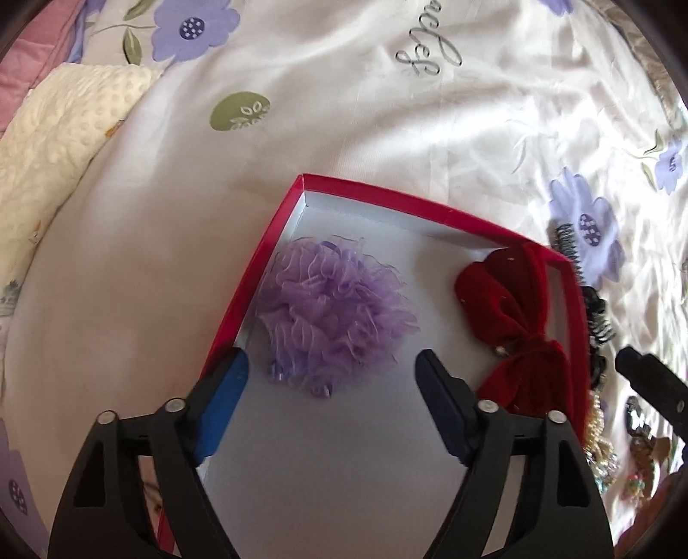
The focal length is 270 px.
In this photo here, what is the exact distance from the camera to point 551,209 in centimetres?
19.6

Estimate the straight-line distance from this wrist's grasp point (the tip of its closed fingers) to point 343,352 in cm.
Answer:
1.8

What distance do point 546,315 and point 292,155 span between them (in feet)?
0.677

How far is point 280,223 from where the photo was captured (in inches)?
5.57

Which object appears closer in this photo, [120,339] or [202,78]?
[120,339]

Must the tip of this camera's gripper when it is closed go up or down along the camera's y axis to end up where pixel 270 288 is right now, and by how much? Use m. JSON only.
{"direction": "up", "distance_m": 0.032}

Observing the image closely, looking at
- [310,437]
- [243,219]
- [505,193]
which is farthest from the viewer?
[505,193]

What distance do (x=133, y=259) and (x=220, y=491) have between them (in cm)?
15.0

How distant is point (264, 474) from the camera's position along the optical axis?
0.100 meters

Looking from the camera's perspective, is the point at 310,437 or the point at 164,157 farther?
the point at 164,157

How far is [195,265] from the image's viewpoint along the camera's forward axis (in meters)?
0.146

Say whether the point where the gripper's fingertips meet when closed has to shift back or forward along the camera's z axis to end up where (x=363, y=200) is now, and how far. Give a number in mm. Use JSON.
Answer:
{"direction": "forward", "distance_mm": 32}

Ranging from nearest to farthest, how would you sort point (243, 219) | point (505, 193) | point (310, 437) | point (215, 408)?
point (215, 408) → point (310, 437) → point (243, 219) → point (505, 193)

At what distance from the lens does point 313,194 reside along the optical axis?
165 millimetres

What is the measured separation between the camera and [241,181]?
0.174 metres

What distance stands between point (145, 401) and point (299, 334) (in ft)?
0.323

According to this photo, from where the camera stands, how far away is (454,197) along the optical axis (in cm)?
18.2

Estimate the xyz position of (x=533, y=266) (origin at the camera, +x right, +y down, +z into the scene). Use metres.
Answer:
(0.127, -0.010, 0.131)

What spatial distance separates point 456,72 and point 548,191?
16.6cm

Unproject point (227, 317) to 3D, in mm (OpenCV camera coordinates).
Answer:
(-46, 15, 110)

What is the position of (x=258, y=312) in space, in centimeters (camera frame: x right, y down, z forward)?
(-3.3, 1.3, 11.5)

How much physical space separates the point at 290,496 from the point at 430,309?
0.414 feet

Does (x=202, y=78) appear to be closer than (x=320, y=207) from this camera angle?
No

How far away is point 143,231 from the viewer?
0.151m

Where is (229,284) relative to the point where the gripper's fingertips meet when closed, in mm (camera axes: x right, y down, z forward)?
(-59, -34, 15)

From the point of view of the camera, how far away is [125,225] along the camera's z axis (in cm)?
15.0

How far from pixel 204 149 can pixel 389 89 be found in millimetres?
179
